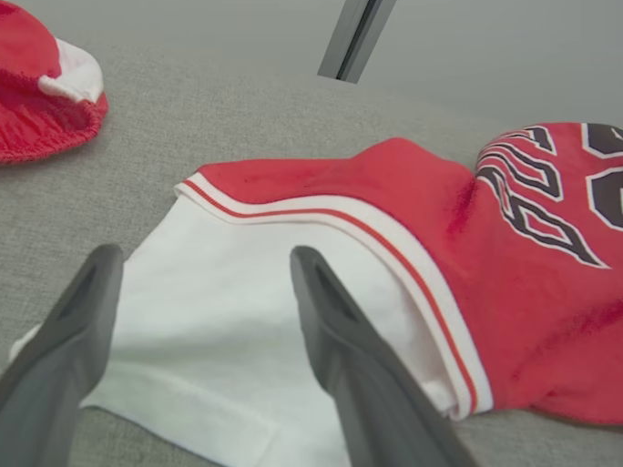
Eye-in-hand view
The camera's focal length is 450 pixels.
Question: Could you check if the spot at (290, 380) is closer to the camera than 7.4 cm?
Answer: no

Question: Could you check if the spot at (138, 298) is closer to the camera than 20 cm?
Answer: yes

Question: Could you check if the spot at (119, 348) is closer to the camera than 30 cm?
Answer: yes

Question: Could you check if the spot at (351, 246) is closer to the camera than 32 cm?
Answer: yes

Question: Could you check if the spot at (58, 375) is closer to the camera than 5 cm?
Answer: no

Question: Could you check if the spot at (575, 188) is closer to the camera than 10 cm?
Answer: no

